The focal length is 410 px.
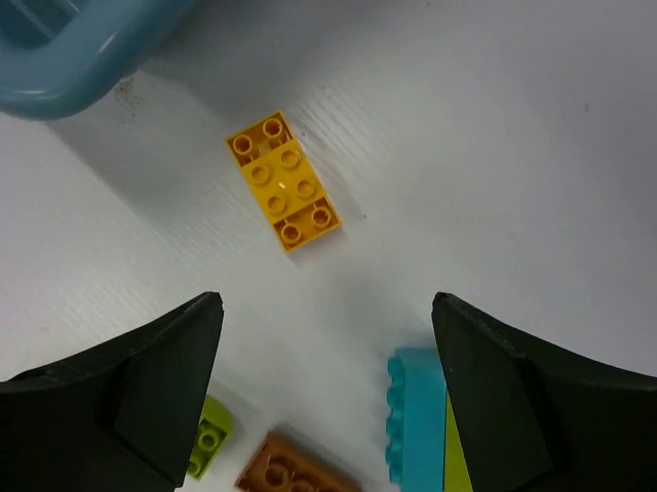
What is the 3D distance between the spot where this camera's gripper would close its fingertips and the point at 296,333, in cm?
7.4

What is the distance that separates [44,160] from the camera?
213 millimetres

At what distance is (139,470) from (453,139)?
7.63 inches

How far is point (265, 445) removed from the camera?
0.211 m

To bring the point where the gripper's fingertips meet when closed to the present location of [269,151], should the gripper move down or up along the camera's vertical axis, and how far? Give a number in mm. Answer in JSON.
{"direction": "up", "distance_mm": 66}

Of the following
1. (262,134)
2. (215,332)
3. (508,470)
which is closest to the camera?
(508,470)

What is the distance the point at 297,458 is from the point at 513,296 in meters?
0.142

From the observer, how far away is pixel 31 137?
212mm

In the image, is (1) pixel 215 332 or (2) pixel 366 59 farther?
(2) pixel 366 59

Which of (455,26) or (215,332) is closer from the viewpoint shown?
(215,332)

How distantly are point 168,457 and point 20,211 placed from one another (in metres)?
0.182

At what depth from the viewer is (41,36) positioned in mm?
132

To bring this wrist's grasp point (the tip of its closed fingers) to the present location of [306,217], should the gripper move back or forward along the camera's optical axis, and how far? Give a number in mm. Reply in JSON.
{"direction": "forward", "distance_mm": 47}

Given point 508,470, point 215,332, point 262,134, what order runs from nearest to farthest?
point 508,470 < point 215,332 < point 262,134

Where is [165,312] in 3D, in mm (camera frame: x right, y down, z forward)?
(-85, 36, 216)

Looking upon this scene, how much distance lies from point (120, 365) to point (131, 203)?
15.2cm

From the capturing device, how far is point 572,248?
0.698 ft

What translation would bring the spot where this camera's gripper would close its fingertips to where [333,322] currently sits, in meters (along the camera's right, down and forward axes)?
(0.004, 0.021, 0.066)

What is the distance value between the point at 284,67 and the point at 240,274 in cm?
11.1

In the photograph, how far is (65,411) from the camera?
6.3 centimetres

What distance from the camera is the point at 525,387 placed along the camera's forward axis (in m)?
0.077

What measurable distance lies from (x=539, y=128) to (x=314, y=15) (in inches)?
5.16

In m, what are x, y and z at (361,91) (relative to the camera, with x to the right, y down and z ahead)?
(0.019, -0.079, 0.210)

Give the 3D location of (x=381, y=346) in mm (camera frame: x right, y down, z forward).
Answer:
(30, 55, 216)

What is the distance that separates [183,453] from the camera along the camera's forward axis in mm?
112

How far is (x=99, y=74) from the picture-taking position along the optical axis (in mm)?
122

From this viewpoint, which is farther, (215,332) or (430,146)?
(430,146)
